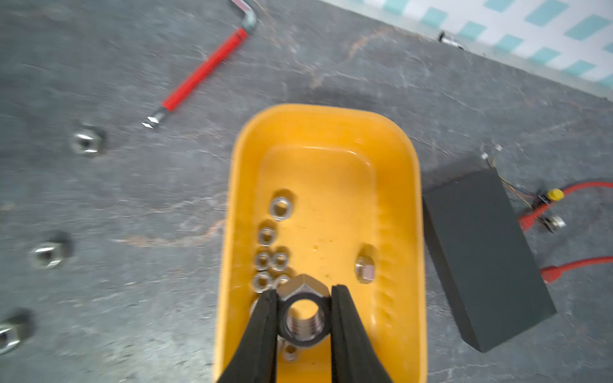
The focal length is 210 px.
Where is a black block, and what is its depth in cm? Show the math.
Pixel: (480, 252)
Edges: (439, 277), (527, 242)
Size in the image = √((527 - 439)² + (277 - 242)²) = 95 px
True size ≈ 10.6 cm
Distance from the camera = focal length × true size / size in the image = 210 × 10.6 / 95 = 23.4 cm
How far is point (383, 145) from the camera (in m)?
0.219
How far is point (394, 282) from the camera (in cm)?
21.0
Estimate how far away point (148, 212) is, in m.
0.228
